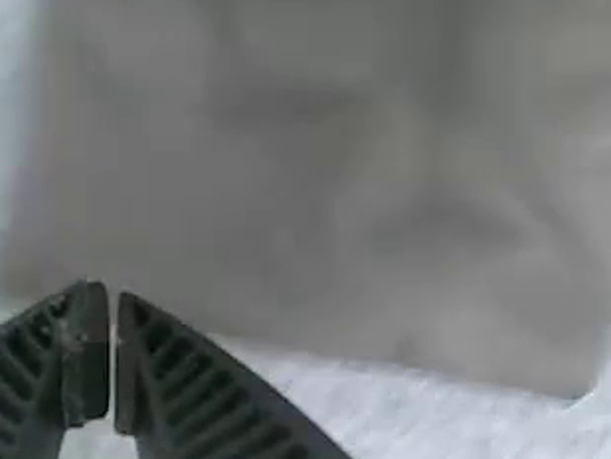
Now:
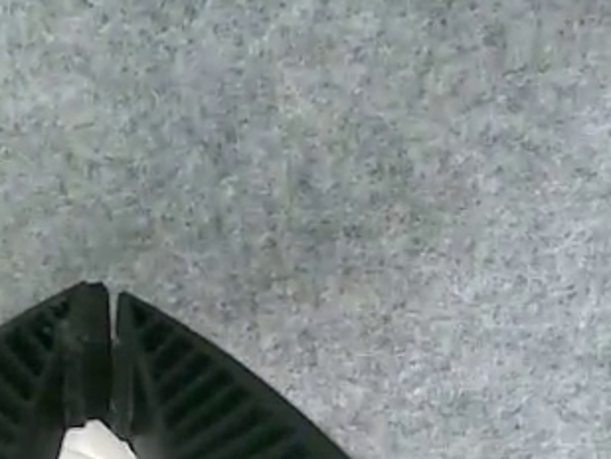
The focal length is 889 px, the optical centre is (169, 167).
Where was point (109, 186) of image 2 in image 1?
out of view
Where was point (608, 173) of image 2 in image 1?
out of view
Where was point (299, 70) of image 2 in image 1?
out of view
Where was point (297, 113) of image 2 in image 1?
out of view
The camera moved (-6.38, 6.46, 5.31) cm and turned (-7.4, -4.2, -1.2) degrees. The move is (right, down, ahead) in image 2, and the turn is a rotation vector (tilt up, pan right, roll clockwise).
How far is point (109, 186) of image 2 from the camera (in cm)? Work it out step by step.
In image 1: out of view, so can't triangulate
Depth by eye ≈ 21.8 cm
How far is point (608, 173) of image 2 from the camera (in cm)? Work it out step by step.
In image 1: out of view, so can't triangulate
Depth by eye ≈ 21.5 cm
